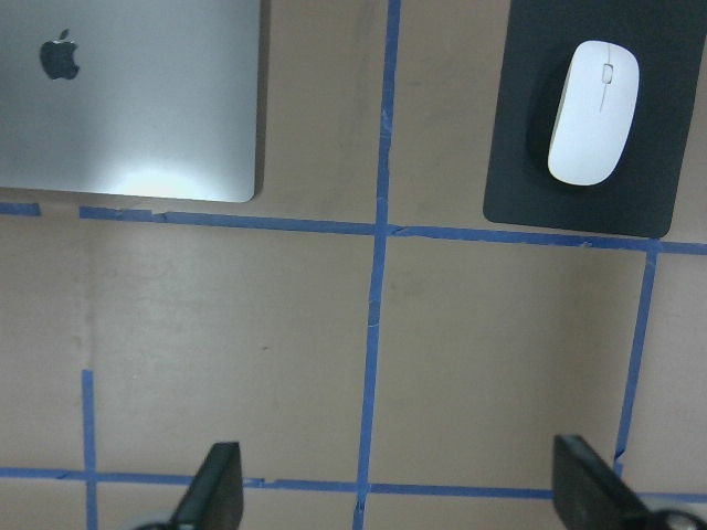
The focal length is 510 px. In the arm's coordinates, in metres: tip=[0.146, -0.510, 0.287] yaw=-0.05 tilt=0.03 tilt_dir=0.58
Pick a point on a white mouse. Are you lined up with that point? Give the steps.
White mouse: at (593, 112)
Spot straight below the gripper: (362, 301)
Offset right in the picture ≈ 0.183 m
Offset up in the picture ≈ 0.150 m
Picture right, in the arm's axes = (cos(yaw), sin(yaw)) = (cos(-0.05), sin(-0.05)) = (0.999, -0.050)
Picture up, in the arm's axes = (-sin(yaw), cos(yaw)) = (0.050, 0.999)
Move = offset right × picture right + offset up × picture up = 0.183 × (0.999, -0.050) + 0.150 × (0.050, 0.999) = (0.190, 0.141) m
Goal = tip + move = (0.146, -0.510) + (0.190, 0.141) = (0.336, -0.369) m
Distance to move = √(0.190² + 0.141²) = 0.237 m
Lined up (within 0.02 m)? 0.237 ≥ 0.02, so no
